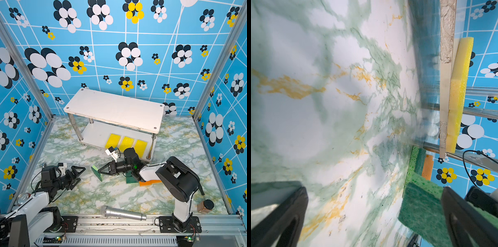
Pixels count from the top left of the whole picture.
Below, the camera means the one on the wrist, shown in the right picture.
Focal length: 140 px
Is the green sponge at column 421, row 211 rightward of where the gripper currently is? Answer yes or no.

Yes.

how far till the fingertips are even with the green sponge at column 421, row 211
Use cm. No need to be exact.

Around 3 cm.

